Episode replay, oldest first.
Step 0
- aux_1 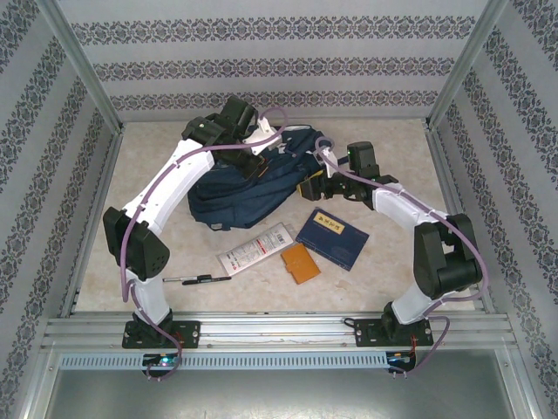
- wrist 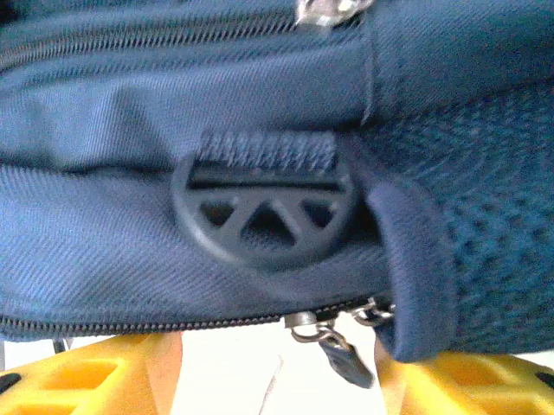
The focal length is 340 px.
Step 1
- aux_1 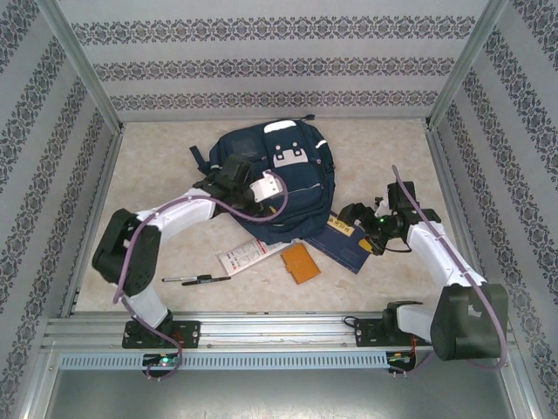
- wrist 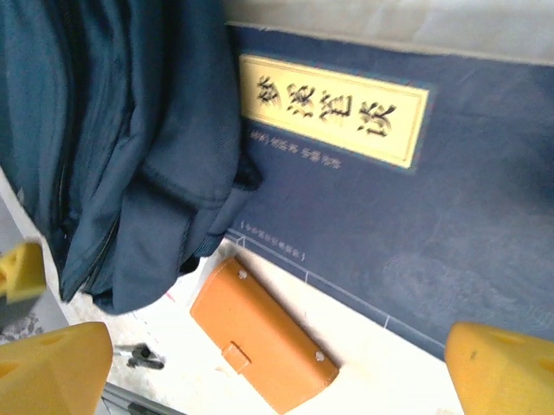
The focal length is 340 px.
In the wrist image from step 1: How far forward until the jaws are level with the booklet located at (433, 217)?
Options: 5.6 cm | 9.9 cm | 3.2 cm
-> 5.6 cm
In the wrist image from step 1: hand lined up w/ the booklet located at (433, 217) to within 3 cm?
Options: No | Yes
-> No
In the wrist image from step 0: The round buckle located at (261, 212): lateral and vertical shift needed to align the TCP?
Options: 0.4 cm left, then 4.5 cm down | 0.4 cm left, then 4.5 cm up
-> 0.4 cm left, then 4.5 cm up
